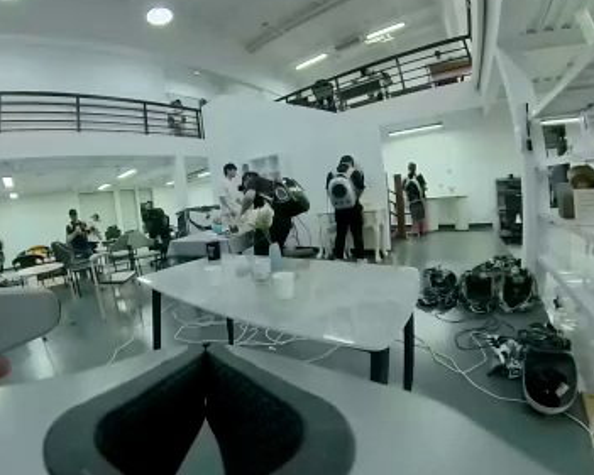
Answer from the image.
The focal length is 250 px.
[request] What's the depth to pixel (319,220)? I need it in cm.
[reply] About 437.3 cm.
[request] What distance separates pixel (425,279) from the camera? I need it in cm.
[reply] About 266.6 cm.
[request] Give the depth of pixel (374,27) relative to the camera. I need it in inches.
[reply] About 205.6 in.
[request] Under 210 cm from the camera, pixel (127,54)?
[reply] No.
